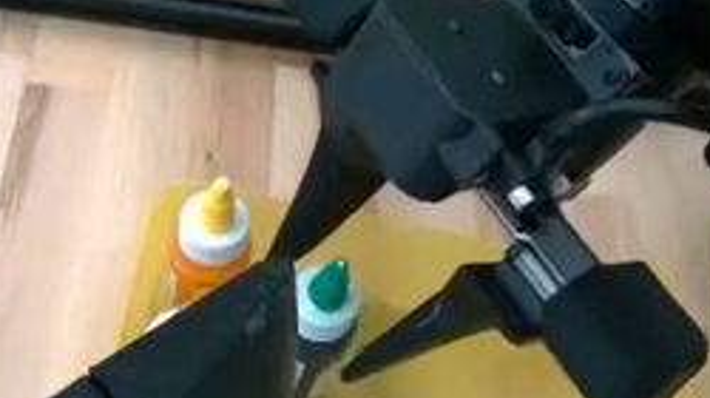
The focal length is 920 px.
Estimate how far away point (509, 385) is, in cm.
46.8
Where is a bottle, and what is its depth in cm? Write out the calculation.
Pixel: (208, 254)
Opposite edges: (173, 243), (247, 239)
Size in pixels = √((247 − 173)² + (243 − 239)²) = 74 px
Real size ≈ 2.9 cm
Distance = focal length × real size ÷ size in pixels = 920 × 2.9 ÷ 74 = 36.1 cm
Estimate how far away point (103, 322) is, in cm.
42.5
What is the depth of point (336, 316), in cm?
35.3
